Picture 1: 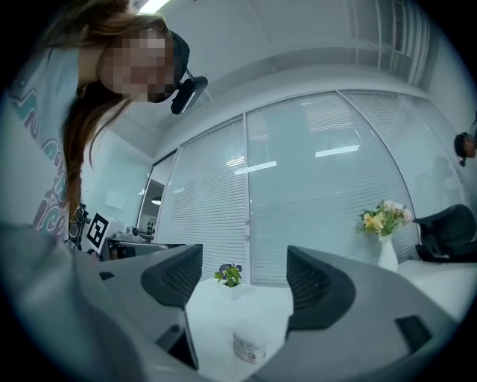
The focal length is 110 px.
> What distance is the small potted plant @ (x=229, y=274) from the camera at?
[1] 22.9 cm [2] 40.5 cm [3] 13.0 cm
2
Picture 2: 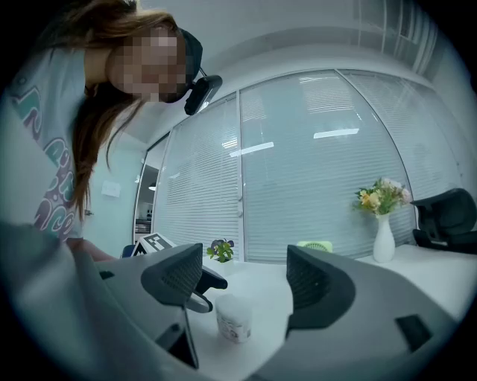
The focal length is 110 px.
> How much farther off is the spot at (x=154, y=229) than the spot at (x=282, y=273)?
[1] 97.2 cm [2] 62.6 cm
2
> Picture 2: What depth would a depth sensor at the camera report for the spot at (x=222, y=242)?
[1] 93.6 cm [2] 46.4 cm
2
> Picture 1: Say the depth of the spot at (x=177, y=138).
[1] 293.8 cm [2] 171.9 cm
2
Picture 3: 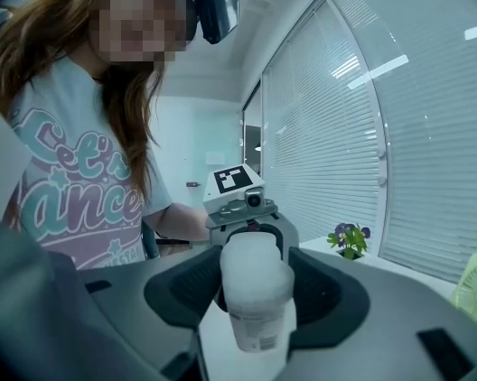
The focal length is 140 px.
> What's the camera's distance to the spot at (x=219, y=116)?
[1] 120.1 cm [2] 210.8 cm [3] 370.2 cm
2
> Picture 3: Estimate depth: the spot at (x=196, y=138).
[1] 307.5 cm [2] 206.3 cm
2
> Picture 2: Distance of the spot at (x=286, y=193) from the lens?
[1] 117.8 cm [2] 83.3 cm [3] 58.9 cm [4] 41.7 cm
3
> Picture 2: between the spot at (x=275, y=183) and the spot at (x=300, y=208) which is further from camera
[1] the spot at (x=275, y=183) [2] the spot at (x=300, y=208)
1
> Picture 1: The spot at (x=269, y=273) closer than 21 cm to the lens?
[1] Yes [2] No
2
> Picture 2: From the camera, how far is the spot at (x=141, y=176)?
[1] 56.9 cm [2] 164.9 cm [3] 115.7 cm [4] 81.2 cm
2
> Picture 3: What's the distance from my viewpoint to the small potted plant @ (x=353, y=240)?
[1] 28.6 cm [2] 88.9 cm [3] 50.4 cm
1
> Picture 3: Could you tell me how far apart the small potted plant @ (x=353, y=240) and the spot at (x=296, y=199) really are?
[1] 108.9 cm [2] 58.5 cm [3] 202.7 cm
2
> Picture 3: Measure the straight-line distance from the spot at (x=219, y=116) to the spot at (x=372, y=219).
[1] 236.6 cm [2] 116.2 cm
1
